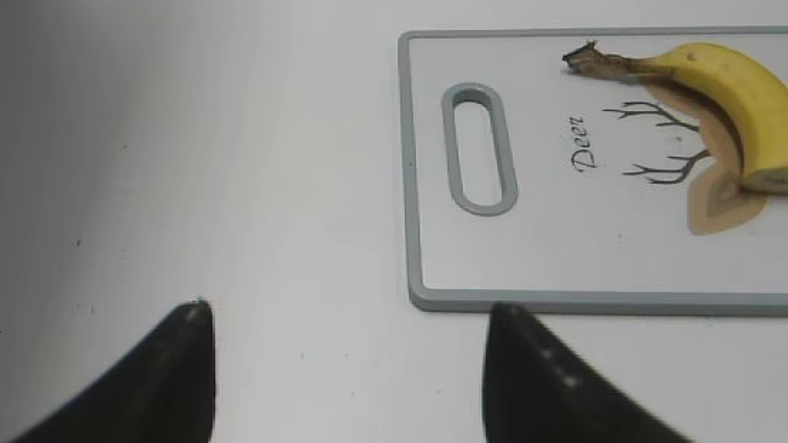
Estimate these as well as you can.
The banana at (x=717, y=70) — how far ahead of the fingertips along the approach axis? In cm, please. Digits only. 33.5
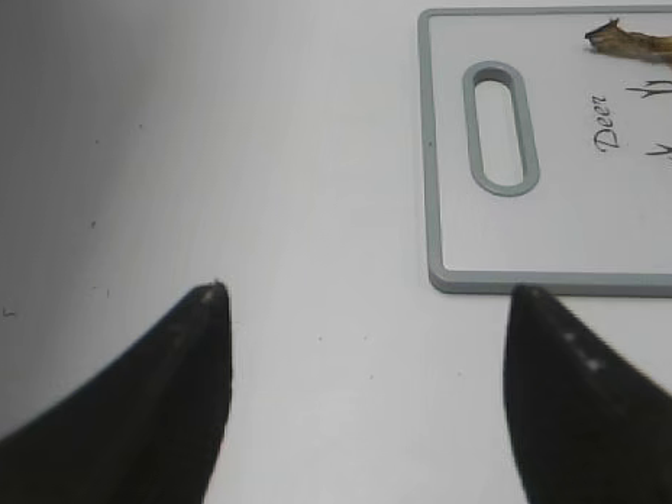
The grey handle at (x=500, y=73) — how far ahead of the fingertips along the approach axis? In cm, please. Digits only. 36.2
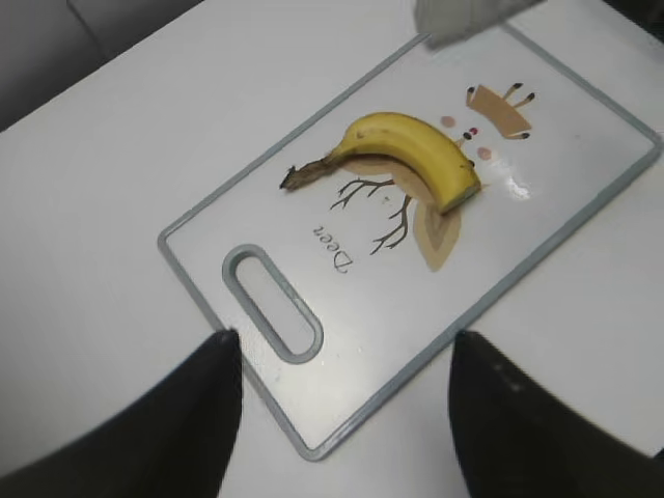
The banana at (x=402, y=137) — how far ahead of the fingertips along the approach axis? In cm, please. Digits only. 30.6
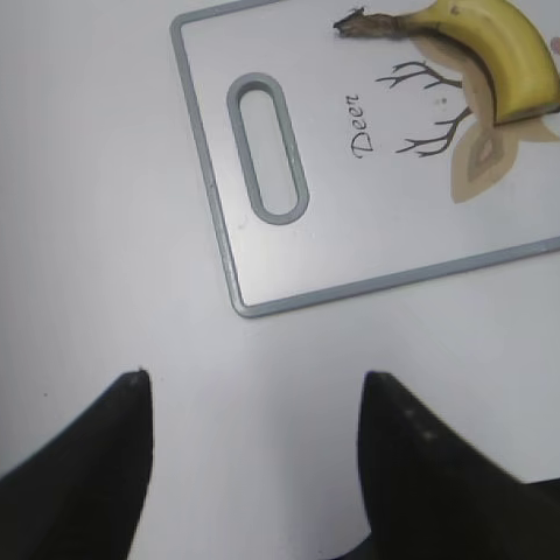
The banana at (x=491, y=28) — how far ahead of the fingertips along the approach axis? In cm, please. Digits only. 29.7
